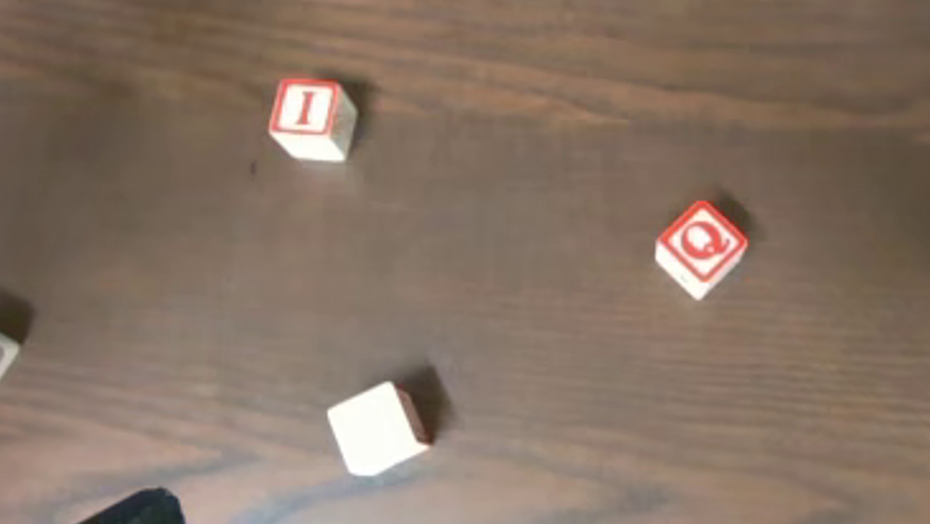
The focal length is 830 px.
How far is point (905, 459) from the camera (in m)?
0.369
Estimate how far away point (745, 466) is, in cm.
37.2
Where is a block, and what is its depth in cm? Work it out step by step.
Pixel: (702, 242)
Endpoints: (672, 276), (728, 220)
Size in pixels = sqrt((728 - 672)^2 + (276 - 220)^2) = 79 px
Actual size: about 3.6 cm
Distance = focal length * actual size / size in pixels = 830 * 3.6 / 79 = 37.8 cm
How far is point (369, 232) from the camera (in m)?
0.416
